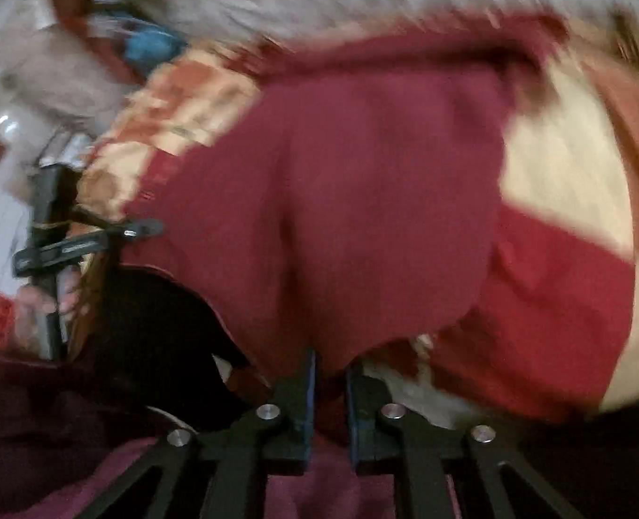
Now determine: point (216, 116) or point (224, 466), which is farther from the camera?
Point (216, 116) is the more distant one.
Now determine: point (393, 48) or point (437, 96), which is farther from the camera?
Point (393, 48) is the more distant one.
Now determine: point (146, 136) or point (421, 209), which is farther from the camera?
Point (146, 136) is the more distant one.
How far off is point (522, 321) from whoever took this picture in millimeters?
Roughly 136 millimetres from the viewpoint.
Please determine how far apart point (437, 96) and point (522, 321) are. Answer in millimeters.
Approximately 196 millimetres.
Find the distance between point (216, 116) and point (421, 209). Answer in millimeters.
Straight line: 439 millimetres.
